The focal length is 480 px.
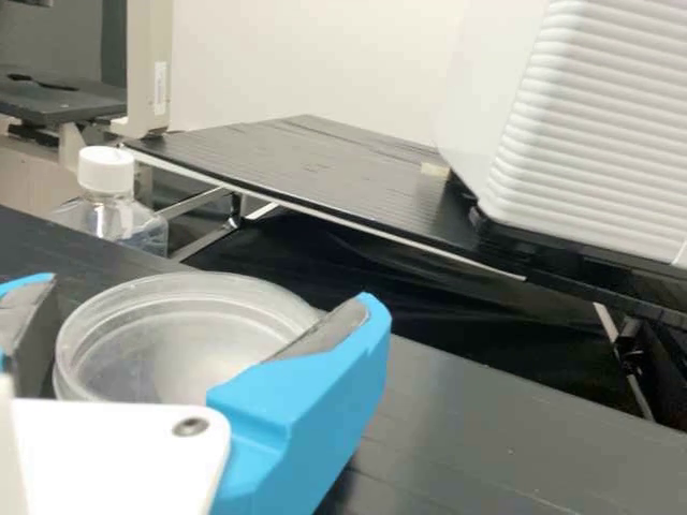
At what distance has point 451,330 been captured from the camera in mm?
660

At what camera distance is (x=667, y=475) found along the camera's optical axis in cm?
18.9

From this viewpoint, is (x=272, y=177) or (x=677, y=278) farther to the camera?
(x=272, y=177)

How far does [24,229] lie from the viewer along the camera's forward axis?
0.265 meters

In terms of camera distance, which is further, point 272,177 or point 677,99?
point 272,177

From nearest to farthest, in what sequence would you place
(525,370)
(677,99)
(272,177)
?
(677,99)
(272,177)
(525,370)

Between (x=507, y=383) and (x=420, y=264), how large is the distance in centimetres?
66.3

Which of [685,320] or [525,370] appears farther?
[525,370]

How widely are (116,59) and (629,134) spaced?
1.307m

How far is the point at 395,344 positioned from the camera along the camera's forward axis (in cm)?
23.7

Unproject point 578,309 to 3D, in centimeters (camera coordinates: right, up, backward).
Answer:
(39.1, -8.7, -80.9)

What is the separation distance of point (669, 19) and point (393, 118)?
36.29 inches

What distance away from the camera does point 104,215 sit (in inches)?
15.57

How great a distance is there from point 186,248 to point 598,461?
0.649 metres

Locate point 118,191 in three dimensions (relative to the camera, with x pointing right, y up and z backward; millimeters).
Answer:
(-183, 54, -398)

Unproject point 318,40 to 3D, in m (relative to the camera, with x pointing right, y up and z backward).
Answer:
(-0.059, 0.521, -1.167)

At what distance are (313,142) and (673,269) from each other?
54.8 centimetres

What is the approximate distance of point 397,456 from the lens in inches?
6.64

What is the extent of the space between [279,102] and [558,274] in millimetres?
994

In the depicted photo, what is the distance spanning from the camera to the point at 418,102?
1.150 m

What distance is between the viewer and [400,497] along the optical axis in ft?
0.501

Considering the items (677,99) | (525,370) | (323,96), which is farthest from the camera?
(323,96)

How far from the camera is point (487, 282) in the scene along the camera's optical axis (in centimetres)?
86.2
